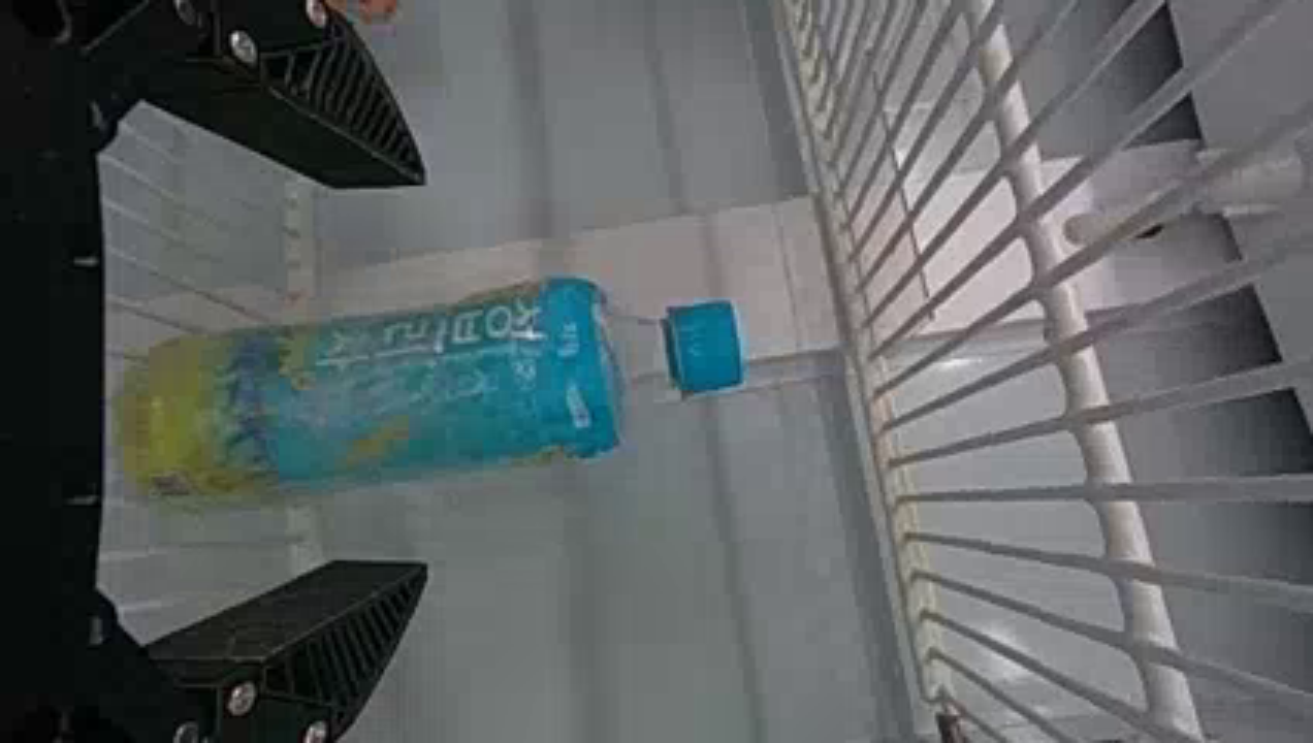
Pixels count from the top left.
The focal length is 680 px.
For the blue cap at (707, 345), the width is 0.027 meters.
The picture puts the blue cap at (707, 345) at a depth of 0.228 meters.
